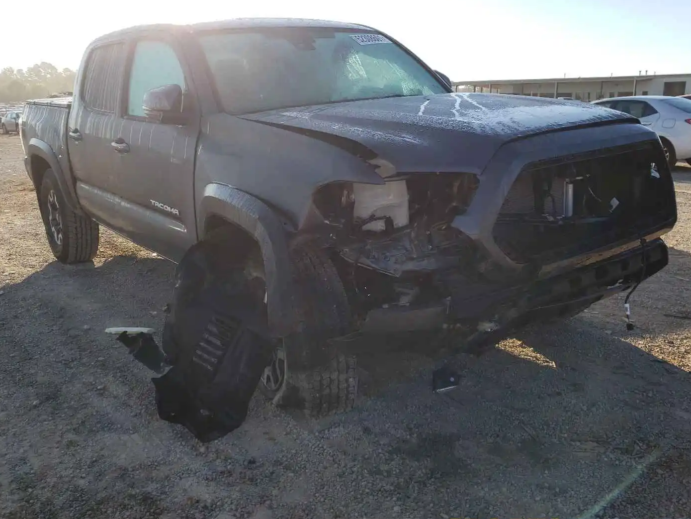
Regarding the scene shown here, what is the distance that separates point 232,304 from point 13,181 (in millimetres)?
11499

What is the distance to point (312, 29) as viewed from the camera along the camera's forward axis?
4.04 metres

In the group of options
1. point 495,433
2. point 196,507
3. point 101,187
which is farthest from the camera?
point 101,187

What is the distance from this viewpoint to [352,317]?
2.47 m

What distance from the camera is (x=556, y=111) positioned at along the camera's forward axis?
3.05 m

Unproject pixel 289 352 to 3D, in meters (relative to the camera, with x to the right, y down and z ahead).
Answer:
(-0.24, 0.40, 2.63)

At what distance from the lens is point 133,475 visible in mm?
2666

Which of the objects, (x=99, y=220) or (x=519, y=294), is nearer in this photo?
(x=519, y=294)

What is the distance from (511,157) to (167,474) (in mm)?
2021

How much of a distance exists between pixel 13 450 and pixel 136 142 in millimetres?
1965

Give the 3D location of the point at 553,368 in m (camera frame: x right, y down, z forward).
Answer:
(1.25, 0.66, 3.62)

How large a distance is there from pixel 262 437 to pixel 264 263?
95 cm

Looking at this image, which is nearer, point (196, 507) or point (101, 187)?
point (196, 507)

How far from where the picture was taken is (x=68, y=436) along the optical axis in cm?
298

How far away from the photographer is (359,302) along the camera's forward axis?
2.52 metres

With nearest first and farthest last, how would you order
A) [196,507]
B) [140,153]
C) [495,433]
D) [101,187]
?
[196,507]
[495,433]
[140,153]
[101,187]

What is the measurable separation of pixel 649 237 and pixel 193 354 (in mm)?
2364

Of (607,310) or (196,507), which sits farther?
(607,310)

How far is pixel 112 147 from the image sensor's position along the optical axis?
4210mm

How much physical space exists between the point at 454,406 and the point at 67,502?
1892 millimetres

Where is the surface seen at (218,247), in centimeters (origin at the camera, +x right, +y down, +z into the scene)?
(-66, -6, 313)

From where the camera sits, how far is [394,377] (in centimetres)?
354

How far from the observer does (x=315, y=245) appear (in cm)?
259
